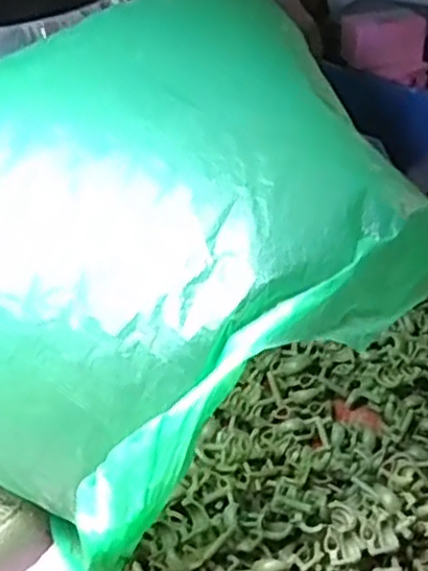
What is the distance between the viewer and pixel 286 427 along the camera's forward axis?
16.49 inches

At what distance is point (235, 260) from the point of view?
282 millimetres

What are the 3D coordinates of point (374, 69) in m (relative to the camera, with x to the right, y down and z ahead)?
(0.148, -0.197, 0.674)

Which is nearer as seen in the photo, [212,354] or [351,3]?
[212,354]

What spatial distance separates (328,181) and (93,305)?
110 mm

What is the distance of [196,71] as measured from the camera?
1.108ft

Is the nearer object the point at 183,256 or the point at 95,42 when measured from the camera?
the point at 183,256

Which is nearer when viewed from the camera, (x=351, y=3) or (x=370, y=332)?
(x=370, y=332)

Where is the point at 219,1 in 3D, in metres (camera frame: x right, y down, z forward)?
(0.004, -0.146, 0.394)

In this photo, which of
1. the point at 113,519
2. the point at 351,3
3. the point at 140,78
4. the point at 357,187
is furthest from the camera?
the point at 351,3

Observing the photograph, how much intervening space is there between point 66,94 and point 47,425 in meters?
0.14

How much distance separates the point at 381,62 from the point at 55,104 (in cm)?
43.3

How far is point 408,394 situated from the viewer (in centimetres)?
41.2

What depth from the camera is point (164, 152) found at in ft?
1.00

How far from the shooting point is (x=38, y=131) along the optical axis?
31.3 centimetres

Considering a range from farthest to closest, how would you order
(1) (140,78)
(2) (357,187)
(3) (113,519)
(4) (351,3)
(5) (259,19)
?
(4) (351,3) → (5) (259,19) → (1) (140,78) → (2) (357,187) → (3) (113,519)

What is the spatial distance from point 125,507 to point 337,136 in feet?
0.62

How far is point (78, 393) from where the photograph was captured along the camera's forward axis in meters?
0.29

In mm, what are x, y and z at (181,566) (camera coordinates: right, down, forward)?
(-16, 128, 319)

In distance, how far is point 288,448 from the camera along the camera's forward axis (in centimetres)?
40.7

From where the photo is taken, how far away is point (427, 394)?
0.42m

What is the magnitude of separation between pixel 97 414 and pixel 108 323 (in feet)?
0.13

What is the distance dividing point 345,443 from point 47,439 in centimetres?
18.3
